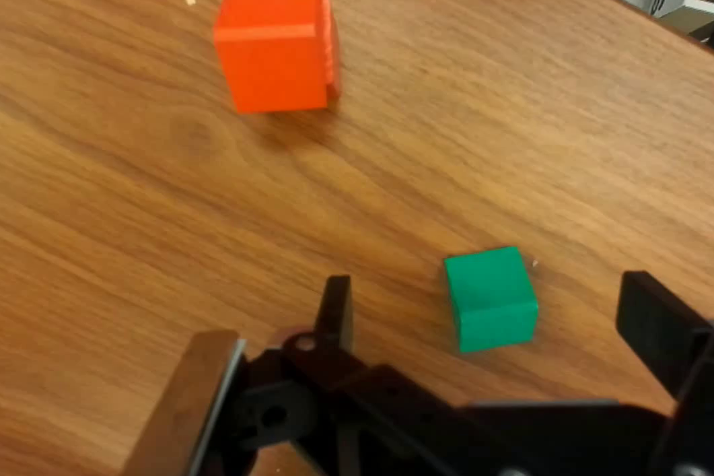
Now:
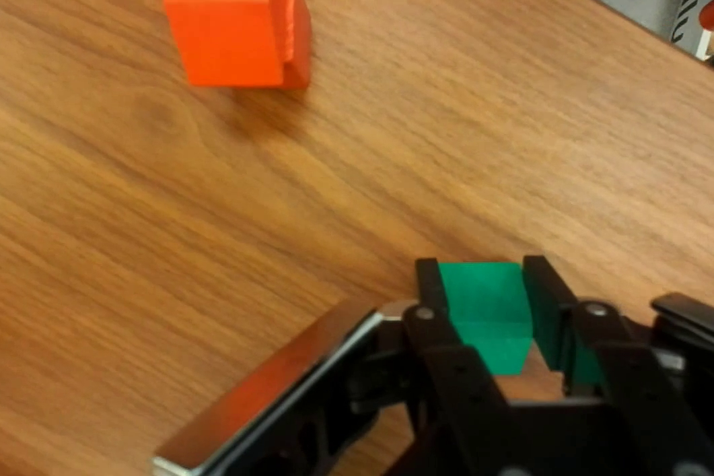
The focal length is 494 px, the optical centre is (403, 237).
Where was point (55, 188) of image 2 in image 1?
[104, 210]
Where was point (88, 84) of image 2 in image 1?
[125, 106]
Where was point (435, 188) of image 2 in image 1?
[465, 188]
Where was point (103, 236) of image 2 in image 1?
[155, 252]
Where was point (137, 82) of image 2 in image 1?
[173, 102]
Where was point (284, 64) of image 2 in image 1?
[326, 87]
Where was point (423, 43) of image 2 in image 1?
[447, 48]
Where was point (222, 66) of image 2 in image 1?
[267, 92]
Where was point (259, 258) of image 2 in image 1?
[304, 263]
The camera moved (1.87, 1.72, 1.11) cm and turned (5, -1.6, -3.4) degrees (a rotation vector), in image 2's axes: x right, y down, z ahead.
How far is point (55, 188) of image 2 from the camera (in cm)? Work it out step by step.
Same point in image 1: (104, 210)
Lens distortion: small
Without the rotation = (104, 210) rotated by (-5, 1.6, 3.4) degrees = (124, 236)
Shift in x = 124 - 55 = 69 px
Pixels from centre = 124 - 403 = -279 px
Depth = (focal length * move right - pixels from centre * move ahead) / shift = (494 * 1.87 - (-279) * 1.11) / 69 = (923.78 - (-309.69)) / 69 = 1233.47 / 69 = 17.9 cm
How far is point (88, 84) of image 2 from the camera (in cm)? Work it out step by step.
Same point in image 1: (125, 106)
Lens distortion: small
Without the rotation = (125, 106) rotated by (-5, 1.6, 3.4) degrees = (155, 138)
Shift in x = 155 - 88 = 67 px
Pixels from centre = 155 - 403 = -248 px
Depth = (focal length * move right - pixels from centre * move ahead) / shift = (494 * 1.87 - (-248) * 1.11) / 67 = (923.78 - (-275.28)) / 67 = 1199.06 / 67 = 17.9 cm
